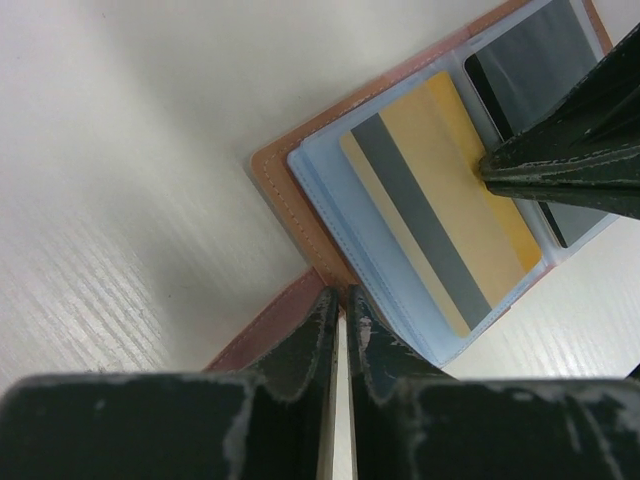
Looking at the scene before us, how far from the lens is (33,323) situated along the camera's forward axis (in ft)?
0.42

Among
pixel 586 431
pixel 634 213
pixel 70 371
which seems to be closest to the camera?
pixel 586 431

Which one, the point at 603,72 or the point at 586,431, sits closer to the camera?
the point at 586,431

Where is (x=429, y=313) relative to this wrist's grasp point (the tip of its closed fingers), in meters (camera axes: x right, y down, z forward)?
(0.031, 0.007, 0.001)

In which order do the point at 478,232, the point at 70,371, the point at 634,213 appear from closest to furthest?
the point at 634,213 < the point at 70,371 < the point at 478,232

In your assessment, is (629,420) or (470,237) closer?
(629,420)

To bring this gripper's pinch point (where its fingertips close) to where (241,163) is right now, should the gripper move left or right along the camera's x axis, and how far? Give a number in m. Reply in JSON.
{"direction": "left", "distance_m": 0.033}

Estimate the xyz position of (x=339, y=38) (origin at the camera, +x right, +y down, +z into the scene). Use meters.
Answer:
(0.007, -0.070, 0.151)

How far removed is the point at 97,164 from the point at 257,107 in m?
0.05

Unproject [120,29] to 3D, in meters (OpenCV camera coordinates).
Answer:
(-0.059, -0.063, 0.132)

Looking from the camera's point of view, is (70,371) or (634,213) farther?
(70,371)

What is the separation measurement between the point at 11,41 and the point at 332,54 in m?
0.09

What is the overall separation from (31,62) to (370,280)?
11.9 centimetres

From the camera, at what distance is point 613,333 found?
192mm

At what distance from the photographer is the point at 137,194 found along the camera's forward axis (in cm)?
13.5

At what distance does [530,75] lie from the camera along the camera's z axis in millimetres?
160

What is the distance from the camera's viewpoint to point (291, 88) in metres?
0.15

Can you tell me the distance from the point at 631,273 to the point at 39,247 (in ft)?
0.78

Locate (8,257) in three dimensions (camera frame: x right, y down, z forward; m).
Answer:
(-0.088, 0.005, 0.127)

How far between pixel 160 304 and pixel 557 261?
5.92 inches

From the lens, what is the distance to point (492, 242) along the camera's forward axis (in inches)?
6.22

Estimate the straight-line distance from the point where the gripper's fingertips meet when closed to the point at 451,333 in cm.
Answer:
4.2

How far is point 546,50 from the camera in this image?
163 millimetres

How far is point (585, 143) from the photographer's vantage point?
122 millimetres

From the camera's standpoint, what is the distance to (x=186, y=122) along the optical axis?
5.45 inches

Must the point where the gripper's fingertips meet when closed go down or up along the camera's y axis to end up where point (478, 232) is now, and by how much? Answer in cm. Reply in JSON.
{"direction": "up", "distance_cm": 2.2}

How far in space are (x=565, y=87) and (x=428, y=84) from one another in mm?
62
